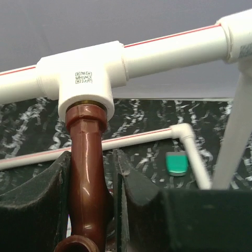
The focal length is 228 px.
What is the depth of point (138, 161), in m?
0.546
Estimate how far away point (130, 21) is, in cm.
53.8
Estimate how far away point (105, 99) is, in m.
0.146
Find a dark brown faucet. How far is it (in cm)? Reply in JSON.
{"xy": [86, 136], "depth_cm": 13.4}
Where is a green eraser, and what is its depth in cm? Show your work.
Position in the image: (177, 163)
Edges: (177, 152), (177, 176)
Size in the image = 176 - 152 = 24 px
Physical size ≈ 5.5 cm
Distance = focal length * physical size / size in the image = 228 * 5.5 / 24 = 52.2 cm
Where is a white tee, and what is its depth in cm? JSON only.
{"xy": [84, 78], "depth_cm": 14.8}
